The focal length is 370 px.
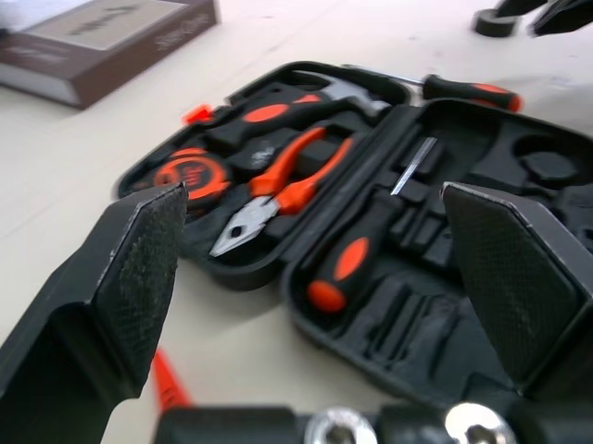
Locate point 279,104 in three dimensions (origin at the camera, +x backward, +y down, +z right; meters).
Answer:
(-0.315, -0.102, -0.016)

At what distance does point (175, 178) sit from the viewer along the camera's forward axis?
25.1 centimetres

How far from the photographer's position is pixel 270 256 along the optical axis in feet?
0.688

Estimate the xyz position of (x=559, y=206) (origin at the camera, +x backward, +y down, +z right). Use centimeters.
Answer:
(-22.9, -0.9, 16.7)

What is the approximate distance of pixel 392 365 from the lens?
175 millimetres

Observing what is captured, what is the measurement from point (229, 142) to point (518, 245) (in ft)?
0.776

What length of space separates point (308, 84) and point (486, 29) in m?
0.255

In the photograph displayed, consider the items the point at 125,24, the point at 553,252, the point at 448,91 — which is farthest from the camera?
the point at 125,24

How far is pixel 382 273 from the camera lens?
21.6cm

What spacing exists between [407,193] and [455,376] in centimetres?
11.3

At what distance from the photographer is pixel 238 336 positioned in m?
0.210

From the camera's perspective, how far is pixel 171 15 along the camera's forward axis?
1.472 ft

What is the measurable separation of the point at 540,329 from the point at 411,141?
235 mm

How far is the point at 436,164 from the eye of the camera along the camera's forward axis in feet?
0.883

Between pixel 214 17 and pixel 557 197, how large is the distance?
0.468 meters

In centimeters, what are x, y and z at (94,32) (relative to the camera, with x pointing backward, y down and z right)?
(-42.6, -22.4, -24.1)

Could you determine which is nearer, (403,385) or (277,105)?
(403,385)

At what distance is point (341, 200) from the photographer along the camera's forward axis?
0.757ft

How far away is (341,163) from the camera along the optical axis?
25.5 centimetres

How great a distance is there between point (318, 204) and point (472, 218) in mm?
149

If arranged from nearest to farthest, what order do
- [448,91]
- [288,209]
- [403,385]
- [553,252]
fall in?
1. [553,252]
2. [403,385]
3. [288,209]
4. [448,91]

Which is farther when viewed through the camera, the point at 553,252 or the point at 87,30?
the point at 87,30

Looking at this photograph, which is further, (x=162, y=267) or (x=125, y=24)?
(x=125, y=24)
